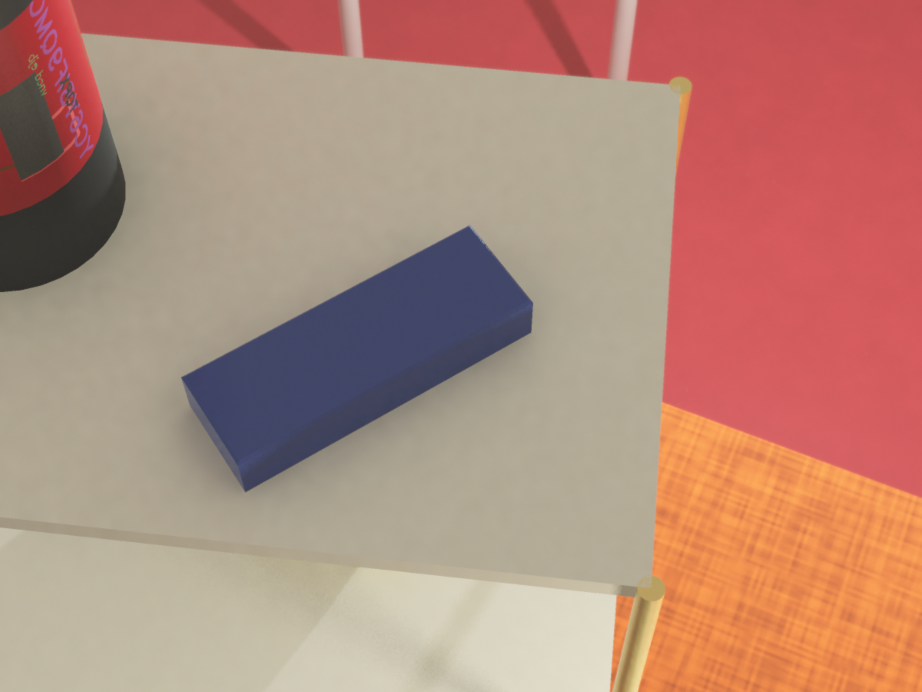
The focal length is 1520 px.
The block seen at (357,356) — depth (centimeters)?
47.1

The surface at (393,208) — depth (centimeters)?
52.5

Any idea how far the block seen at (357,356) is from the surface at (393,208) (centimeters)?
7.5

